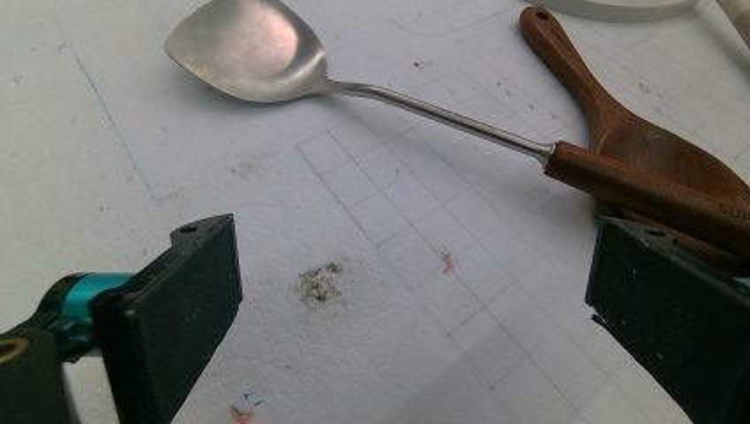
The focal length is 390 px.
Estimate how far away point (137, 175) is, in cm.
18.4
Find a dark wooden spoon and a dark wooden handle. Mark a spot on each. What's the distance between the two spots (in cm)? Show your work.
Dark wooden spoon: pixel (627, 138), depth ≈ 19.8 cm
Dark wooden handle: pixel (676, 205), depth ≈ 15.6 cm
Gap across the image ≈ 3.6 cm
Depth gap = 19.8 − 15.6 = 4.2 cm
Straight-line distance = √(gap across the image² + depth gap²) = √(3.6² + 4.2²) = 5.5 cm
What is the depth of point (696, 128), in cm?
22.6
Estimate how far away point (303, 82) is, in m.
0.222
